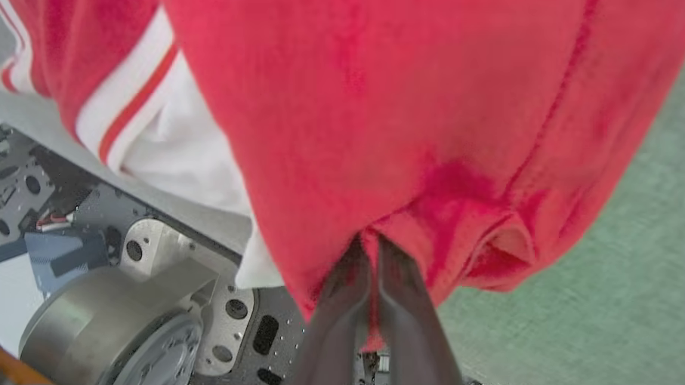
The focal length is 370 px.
(1) distance camera the spot at pixel column 641, row 228
Solution: 91mm.
(2) how far away is the spot at pixel column 649, row 287 from the camera in this shot
Solution: 97mm.
(3) What's the camera's distance to the spot at pixel column 661, row 292?
Solution: 96mm.
